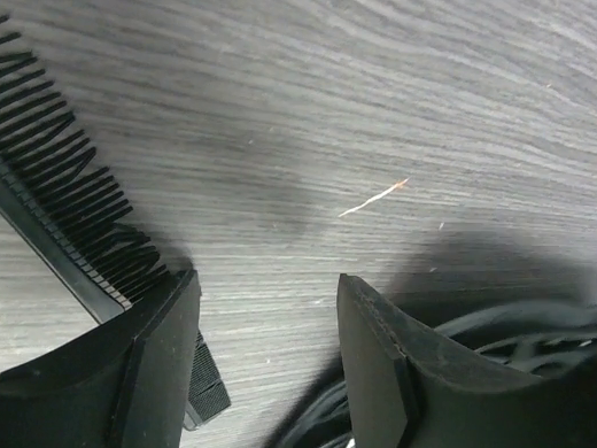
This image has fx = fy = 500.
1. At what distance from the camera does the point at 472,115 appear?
16.1 cm
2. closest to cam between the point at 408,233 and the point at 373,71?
the point at 373,71
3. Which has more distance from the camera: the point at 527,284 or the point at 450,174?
the point at 527,284
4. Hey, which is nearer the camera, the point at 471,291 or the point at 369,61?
the point at 369,61
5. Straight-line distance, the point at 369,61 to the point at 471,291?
14.5 cm
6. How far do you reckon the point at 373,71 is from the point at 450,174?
5.9 cm
